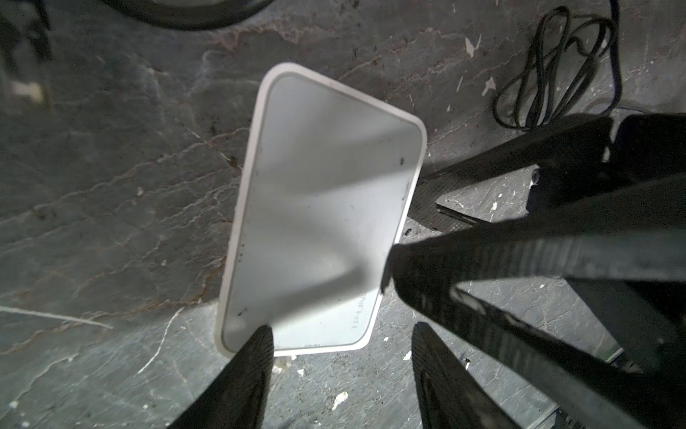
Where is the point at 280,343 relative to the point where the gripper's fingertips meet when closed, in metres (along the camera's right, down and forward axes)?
(-0.025, 0.005, 0.007)

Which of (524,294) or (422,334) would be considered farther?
(524,294)

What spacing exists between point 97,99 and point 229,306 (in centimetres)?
7.8

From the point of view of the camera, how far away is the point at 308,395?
0.141 m

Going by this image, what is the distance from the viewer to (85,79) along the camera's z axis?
0.075m

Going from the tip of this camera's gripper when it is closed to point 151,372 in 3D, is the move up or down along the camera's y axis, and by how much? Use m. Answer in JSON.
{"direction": "down", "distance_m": 0.018}

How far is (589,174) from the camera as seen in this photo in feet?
0.303

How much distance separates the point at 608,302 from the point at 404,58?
12.2 centimetres

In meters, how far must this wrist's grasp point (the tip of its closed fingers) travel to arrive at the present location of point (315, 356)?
0.054

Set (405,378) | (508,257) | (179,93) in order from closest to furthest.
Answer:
(508,257) < (179,93) < (405,378)

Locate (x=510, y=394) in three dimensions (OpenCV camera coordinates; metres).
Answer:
(0.169, 0.179, 0.241)

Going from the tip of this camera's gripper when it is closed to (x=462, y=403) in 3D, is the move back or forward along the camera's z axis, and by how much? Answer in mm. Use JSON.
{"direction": "back", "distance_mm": 35}

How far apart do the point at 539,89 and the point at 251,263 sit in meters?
0.176

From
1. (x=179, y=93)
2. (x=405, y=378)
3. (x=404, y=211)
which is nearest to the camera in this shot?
(x=179, y=93)

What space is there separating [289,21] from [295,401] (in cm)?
17.9

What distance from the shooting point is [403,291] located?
0.066 meters

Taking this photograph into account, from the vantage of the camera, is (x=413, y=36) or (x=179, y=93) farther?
(x=413, y=36)

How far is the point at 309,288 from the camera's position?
0.324 feet

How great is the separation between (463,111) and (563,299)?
0.228 metres

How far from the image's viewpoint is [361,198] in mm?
97

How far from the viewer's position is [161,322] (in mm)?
101

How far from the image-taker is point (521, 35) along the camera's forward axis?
0.138 metres

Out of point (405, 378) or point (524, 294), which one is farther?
point (524, 294)

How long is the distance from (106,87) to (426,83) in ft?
0.423

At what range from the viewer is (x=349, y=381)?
15.1 centimetres

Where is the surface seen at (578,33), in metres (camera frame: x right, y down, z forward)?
(0.153, -0.102, 0.154)

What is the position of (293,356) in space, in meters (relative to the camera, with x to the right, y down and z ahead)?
(-0.027, 0.078, 0.130)
